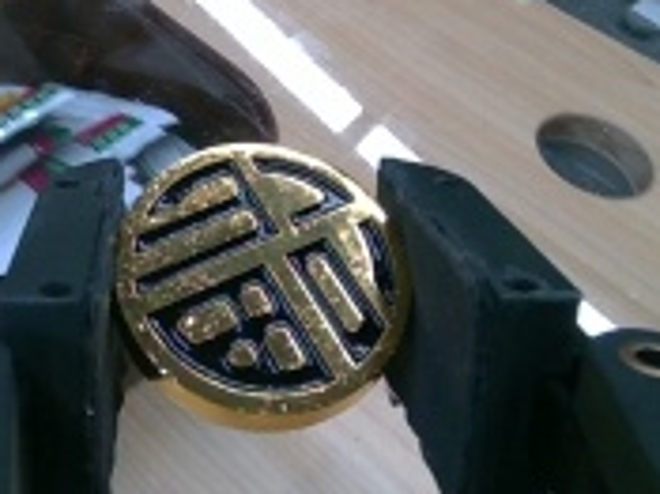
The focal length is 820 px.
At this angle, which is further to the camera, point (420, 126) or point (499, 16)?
point (499, 16)

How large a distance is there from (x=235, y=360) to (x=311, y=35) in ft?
1.029

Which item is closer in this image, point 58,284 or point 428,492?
point 58,284

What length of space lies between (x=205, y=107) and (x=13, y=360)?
0.712 feet

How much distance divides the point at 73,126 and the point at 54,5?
64mm

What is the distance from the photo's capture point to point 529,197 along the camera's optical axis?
0.346 m

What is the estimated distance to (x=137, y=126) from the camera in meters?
0.262

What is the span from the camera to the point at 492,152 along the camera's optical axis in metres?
0.358

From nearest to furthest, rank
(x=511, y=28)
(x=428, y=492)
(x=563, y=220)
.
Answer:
(x=428, y=492) < (x=563, y=220) < (x=511, y=28)

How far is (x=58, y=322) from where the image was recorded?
70mm

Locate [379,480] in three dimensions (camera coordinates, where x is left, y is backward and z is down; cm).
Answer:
(-1.3, -25.7, 6.9)

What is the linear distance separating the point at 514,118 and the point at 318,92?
8.7 cm

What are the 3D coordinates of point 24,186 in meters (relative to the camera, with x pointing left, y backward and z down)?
(0.091, -0.235, -0.018)

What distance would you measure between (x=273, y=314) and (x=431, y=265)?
0.017 metres

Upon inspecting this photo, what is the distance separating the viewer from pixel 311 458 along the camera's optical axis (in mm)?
255

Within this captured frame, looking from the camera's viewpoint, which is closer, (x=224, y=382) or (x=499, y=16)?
(x=224, y=382)

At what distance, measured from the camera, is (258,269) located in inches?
3.65

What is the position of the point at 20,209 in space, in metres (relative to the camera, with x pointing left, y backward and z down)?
(0.090, -0.228, -0.011)

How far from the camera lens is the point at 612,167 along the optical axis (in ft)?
1.214

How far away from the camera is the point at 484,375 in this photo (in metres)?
0.079

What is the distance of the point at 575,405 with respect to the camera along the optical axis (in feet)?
0.256

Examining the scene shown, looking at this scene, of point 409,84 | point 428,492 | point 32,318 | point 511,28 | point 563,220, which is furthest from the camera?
point 511,28

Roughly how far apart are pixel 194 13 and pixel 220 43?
0.077ft
